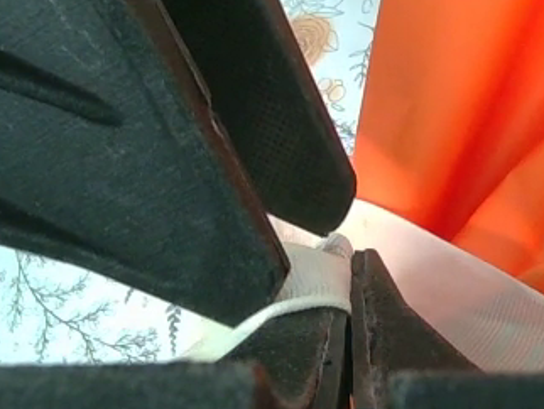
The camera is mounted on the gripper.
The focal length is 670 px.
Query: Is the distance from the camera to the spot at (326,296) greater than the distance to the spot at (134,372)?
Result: yes
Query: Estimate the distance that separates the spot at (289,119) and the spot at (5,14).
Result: 5.4 cm
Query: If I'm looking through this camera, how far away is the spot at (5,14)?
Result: 8.8 cm
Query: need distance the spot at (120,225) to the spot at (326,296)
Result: 3.4 cm
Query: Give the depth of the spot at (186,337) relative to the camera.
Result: 29.1 cm
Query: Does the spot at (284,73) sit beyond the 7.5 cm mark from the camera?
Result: yes
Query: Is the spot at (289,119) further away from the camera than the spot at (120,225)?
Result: yes
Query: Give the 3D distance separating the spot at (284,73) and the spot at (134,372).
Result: 9.4 cm
